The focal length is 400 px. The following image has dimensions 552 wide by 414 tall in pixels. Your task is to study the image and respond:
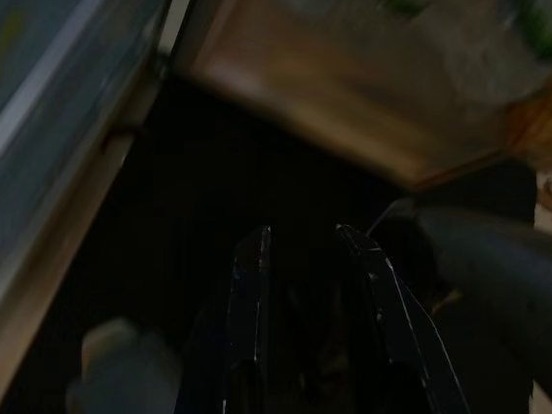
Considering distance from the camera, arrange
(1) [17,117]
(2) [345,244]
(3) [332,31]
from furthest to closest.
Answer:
(3) [332,31]
(1) [17,117]
(2) [345,244]

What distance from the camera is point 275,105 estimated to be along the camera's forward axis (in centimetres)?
61.5

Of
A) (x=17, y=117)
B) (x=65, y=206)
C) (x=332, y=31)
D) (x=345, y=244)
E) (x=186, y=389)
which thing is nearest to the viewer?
(x=186, y=389)

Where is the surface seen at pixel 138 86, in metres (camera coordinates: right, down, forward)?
(-0.212, -0.187, 0.612)

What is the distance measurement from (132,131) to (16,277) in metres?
0.260

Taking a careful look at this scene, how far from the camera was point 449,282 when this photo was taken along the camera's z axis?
0.314 m

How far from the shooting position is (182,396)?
2.55 inches

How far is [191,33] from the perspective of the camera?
525 millimetres

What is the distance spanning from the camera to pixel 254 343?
2.68 inches

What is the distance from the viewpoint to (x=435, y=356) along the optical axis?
0.067 meters

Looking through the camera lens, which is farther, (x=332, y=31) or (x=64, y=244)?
(x=64, y=244)

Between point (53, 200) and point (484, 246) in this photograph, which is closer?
point (484, 246)

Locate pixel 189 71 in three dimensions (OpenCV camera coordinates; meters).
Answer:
(-0.129, -0.202, 0.589)

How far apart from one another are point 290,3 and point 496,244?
0.914ft

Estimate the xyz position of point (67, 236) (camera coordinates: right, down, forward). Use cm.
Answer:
(-27.8, 3.9, 53.2)

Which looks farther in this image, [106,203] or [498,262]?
[106,203]

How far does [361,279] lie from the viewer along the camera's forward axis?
82mm

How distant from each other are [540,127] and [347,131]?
0.896 feet

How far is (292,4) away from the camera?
0.374 metres

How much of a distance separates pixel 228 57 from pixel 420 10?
29.1 cm

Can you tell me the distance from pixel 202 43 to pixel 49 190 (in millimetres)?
268

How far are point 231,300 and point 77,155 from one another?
46.1cm

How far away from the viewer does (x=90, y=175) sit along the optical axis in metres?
0.560
